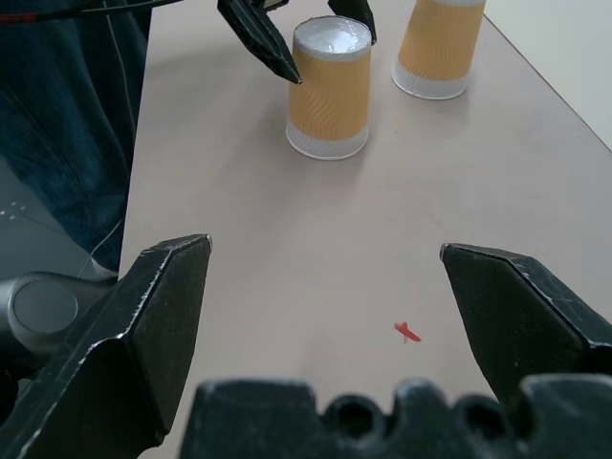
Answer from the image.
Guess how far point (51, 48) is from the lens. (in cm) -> 51.3
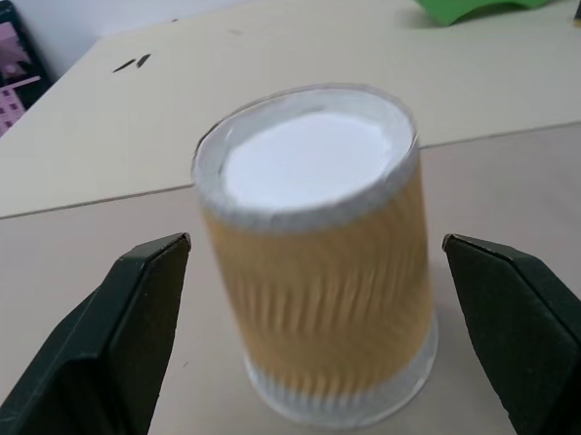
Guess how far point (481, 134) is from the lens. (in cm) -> 21.6
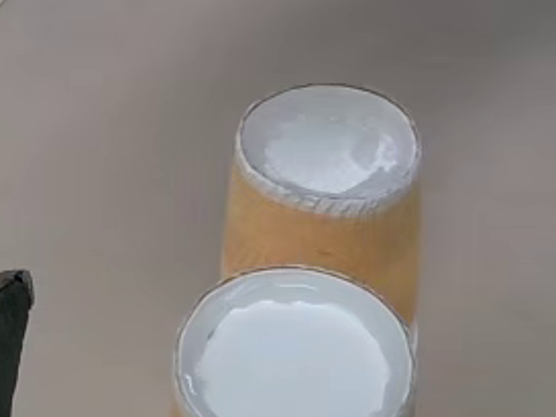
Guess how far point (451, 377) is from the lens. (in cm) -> 26.4
